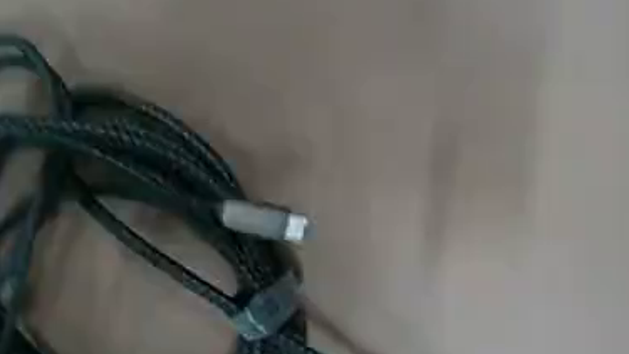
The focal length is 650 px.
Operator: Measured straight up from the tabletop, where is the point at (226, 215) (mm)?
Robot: 22
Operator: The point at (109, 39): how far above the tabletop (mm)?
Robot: 0
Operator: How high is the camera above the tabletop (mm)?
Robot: 216
